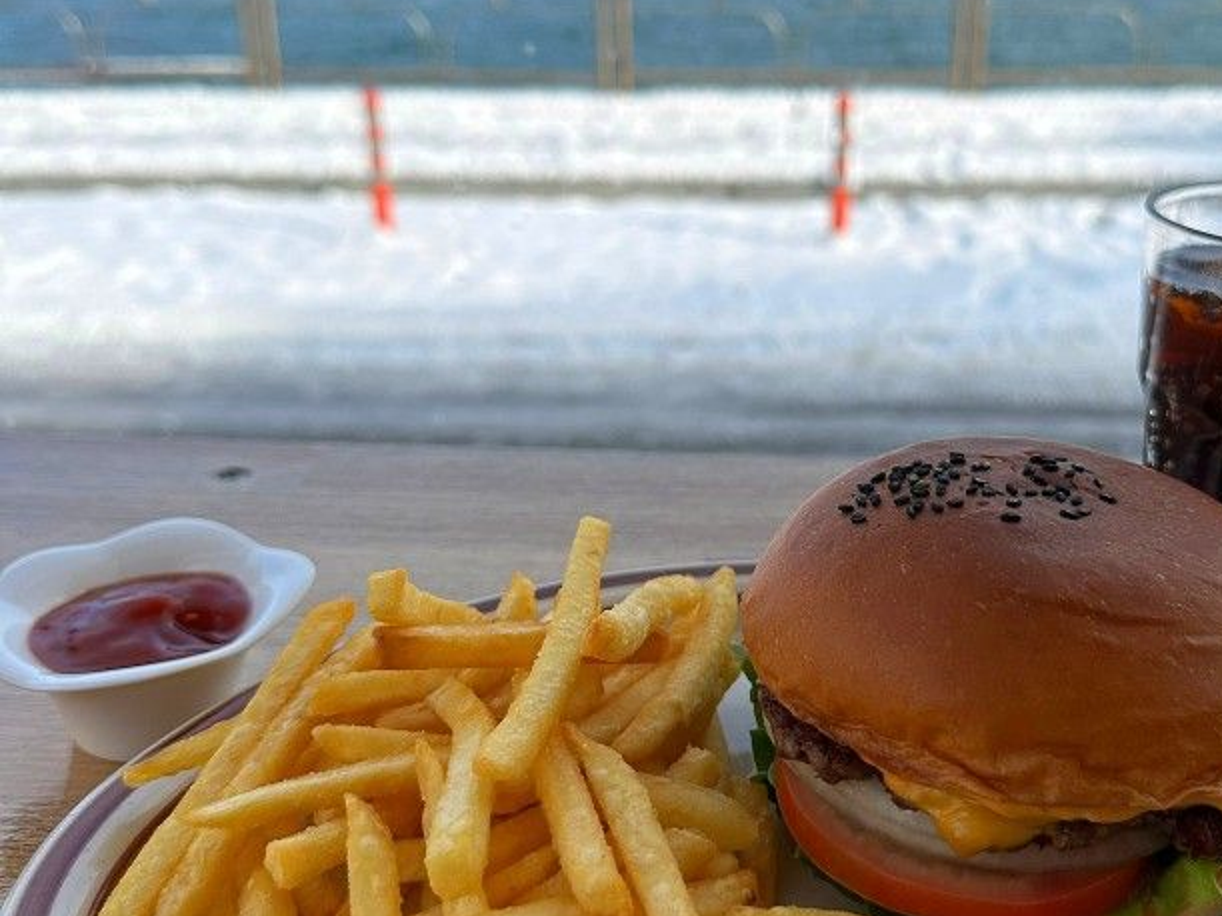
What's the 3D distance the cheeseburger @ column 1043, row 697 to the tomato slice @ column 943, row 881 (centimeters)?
Around 4.3 centimeters.

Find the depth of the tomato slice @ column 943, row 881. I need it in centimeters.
Around 33.2 centimeters.

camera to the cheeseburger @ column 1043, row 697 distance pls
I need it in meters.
0.315 meters, roughly.

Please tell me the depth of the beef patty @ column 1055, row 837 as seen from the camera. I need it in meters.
Maybe 0.324 meters.

